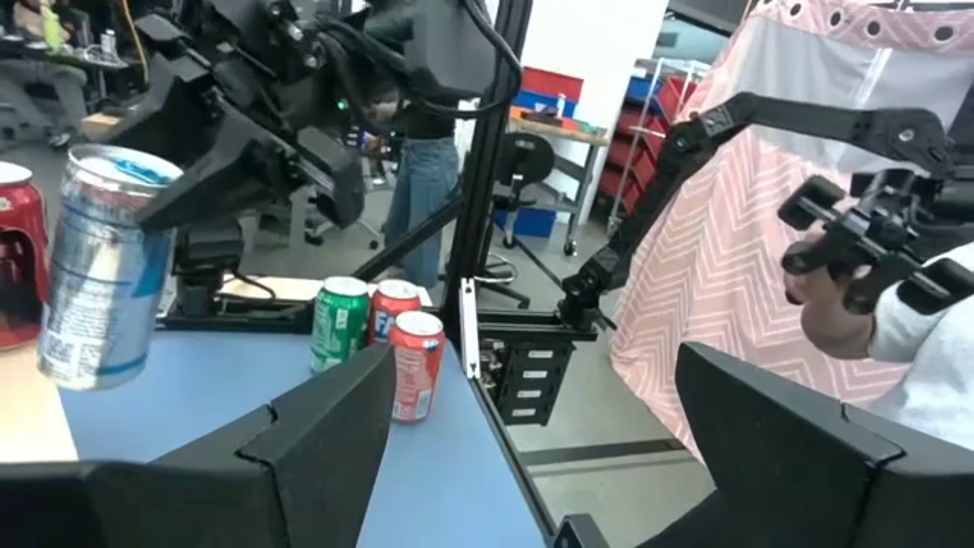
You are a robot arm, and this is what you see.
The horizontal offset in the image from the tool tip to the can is two hundred twenty-eight millimetres left.
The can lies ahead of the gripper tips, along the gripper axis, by one hundred fifty-eight millimetres.
